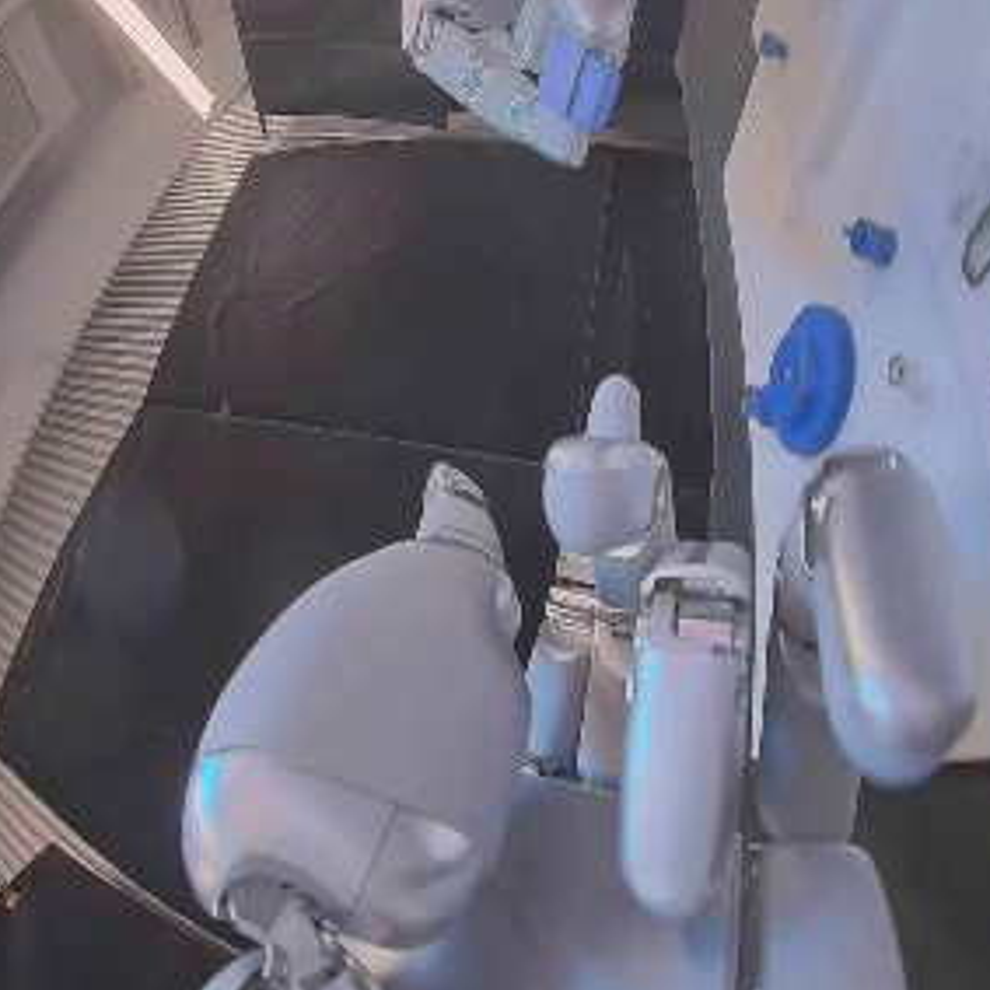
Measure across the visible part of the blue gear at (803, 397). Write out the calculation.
True size ≈ 5.8 cm
Edges: (780, 441), (844, 320)
Size in the image = √((844 − 780)² + (441 − 320)²) = 137 px
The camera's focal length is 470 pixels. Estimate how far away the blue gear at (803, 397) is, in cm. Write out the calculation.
Depth = focal length × true size / size in the image = 470 × 5.8 / 137 = 19.9 cm
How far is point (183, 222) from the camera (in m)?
1.171
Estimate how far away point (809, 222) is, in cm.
22.3
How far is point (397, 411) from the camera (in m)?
0.860
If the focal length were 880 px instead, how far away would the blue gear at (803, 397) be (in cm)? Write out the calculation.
Depth = focal length × true size / size in the image = 880 × 5.8 / 137 = 37.3 cm
